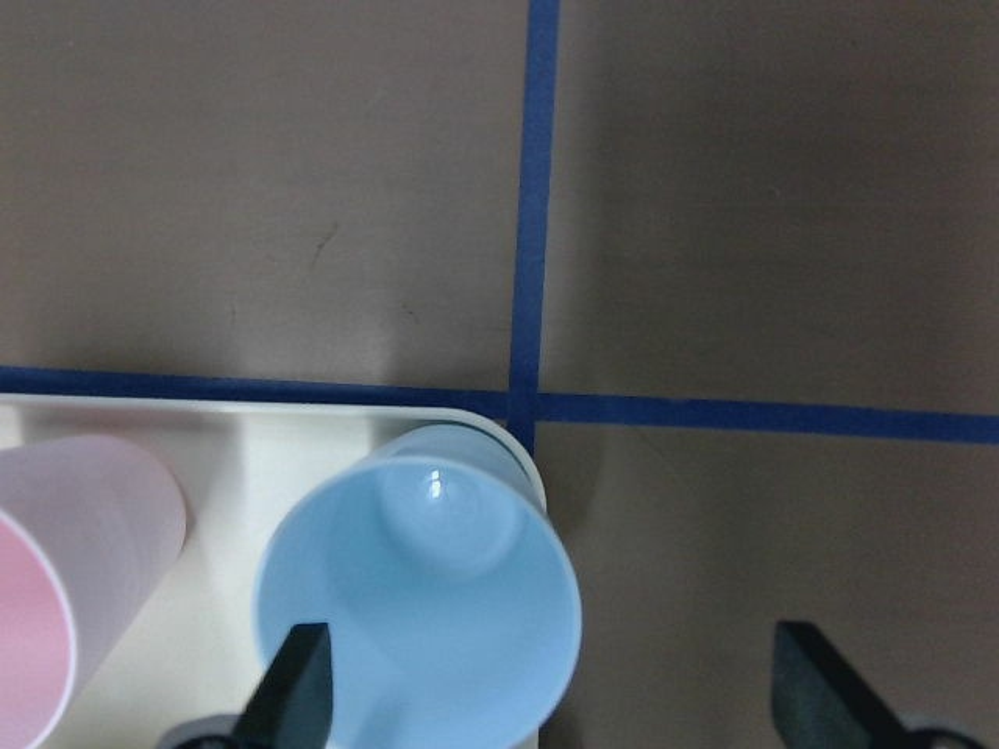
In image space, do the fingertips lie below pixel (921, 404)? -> yes
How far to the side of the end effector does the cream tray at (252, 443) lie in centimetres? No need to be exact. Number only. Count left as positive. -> +10
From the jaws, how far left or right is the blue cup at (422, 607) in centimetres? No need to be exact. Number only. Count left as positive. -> +4
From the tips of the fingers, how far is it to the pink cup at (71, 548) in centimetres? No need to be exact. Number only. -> 12
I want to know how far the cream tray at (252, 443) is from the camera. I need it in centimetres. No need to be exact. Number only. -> 25
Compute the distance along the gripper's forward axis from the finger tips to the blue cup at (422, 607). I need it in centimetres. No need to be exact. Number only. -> 7
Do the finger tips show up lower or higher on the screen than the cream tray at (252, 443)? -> lower
